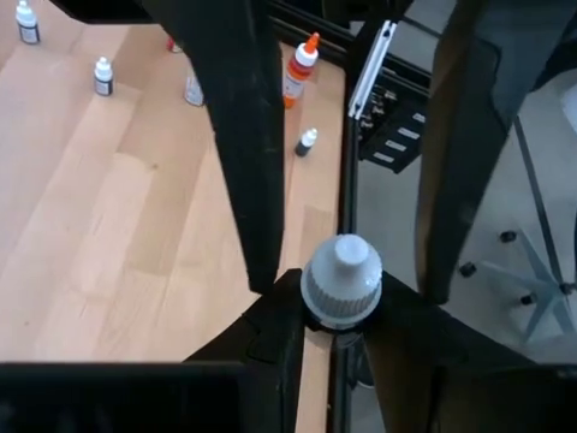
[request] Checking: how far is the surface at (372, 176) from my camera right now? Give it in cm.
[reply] 172.8 cm.
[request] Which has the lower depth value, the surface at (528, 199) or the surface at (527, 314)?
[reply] The surface at (527, 314).
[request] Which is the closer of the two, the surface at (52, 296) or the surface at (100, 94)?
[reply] The surface at (52, 296).
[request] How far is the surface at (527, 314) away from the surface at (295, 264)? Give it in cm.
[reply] 169.3 cm.
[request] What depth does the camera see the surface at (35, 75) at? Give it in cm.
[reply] 45.6 cm.
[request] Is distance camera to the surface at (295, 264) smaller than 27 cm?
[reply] No.
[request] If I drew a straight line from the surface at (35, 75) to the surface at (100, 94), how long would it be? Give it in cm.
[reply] 7.0 cm.
